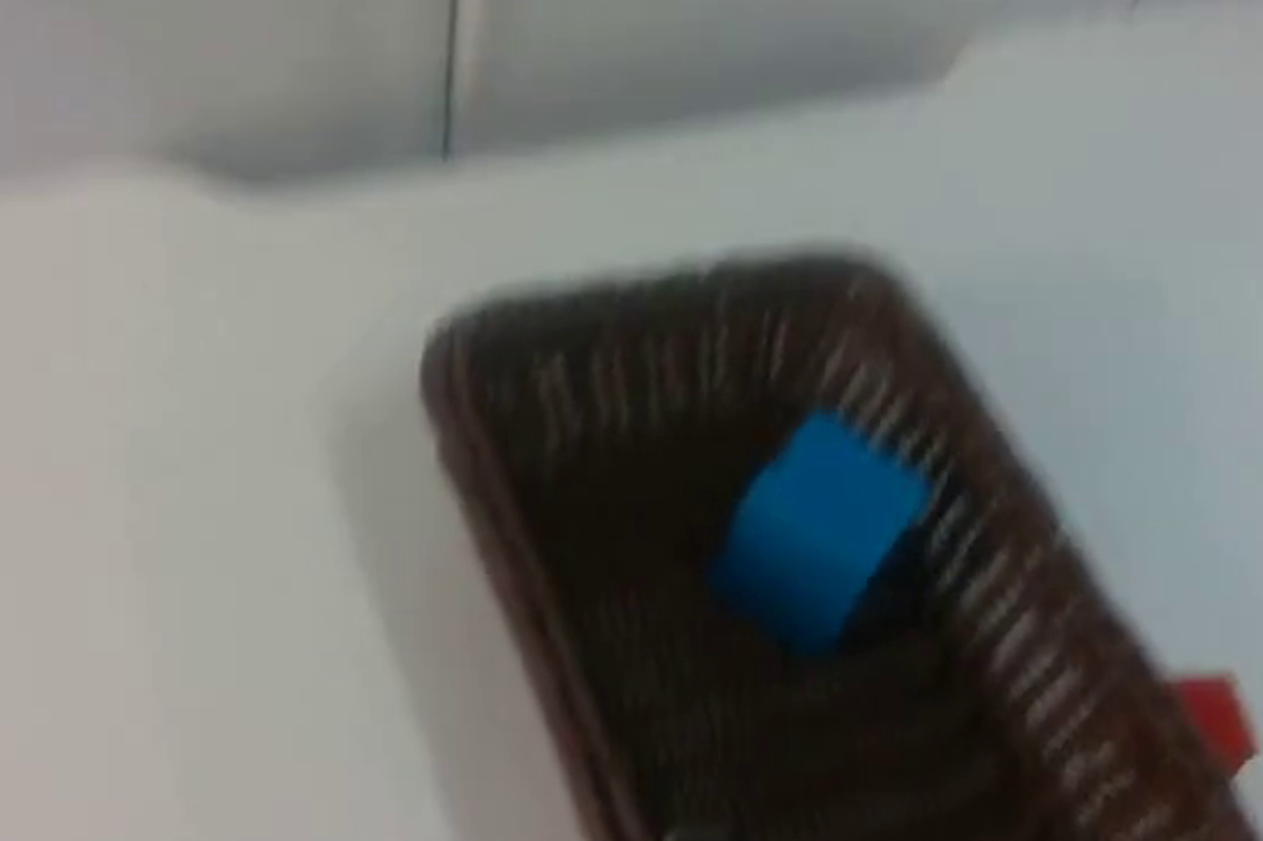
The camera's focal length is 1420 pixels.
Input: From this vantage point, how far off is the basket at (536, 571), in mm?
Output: Somewhere near 423 mm.
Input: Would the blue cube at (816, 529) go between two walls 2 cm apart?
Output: No
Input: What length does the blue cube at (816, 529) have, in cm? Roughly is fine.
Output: Estimated 7 cm.
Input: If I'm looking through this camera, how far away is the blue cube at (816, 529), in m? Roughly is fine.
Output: It's 0.46 m away.
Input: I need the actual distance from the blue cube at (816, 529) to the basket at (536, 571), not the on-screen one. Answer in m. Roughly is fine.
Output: Just about 0.09 m.
